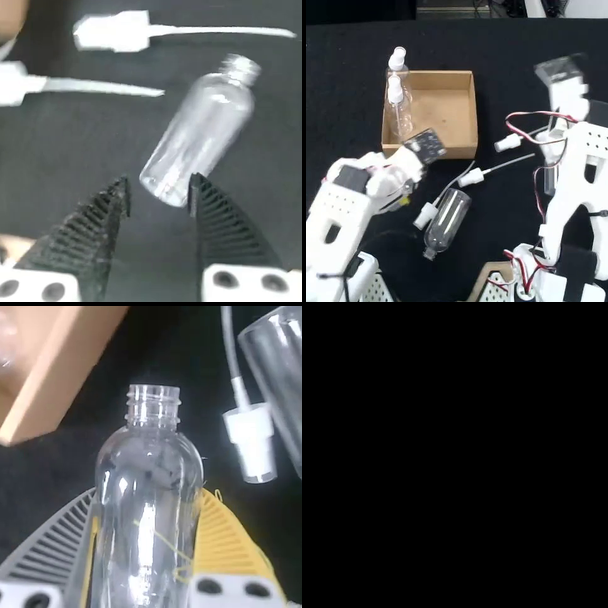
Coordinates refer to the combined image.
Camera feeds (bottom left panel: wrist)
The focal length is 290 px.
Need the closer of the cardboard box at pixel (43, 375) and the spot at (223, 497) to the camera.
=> the cardboard box at pixel (43, 375)
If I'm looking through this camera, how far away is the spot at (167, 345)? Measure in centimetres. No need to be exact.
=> approx. 18 centimetres
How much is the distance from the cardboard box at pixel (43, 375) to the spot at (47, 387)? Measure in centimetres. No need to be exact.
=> approx. 1 centimetre
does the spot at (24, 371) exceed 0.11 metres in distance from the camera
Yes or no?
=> yes
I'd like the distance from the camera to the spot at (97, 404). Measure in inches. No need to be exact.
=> approx. 8 inches
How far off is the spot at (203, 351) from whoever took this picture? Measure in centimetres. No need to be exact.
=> approx. 17 centimetres
